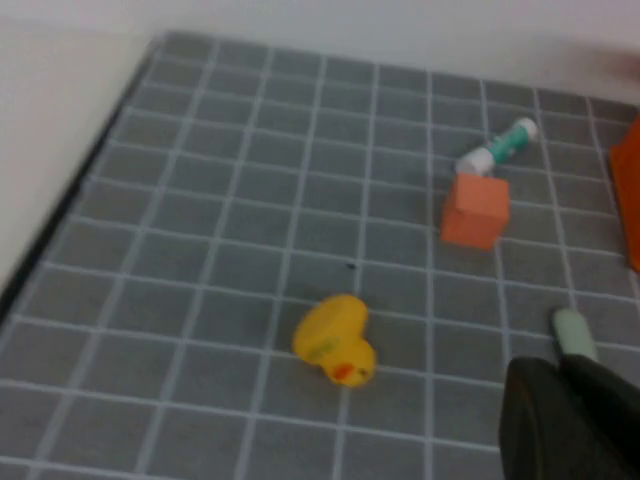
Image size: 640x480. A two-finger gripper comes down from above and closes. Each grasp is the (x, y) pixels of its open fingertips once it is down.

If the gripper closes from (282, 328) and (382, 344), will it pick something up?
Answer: Yes

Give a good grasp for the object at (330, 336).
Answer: [[277, 335], [391, 368]]

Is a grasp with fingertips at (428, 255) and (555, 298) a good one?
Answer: No

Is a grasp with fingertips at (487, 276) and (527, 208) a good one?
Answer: No

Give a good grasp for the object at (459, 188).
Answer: [[427, 212], [510, 229]]

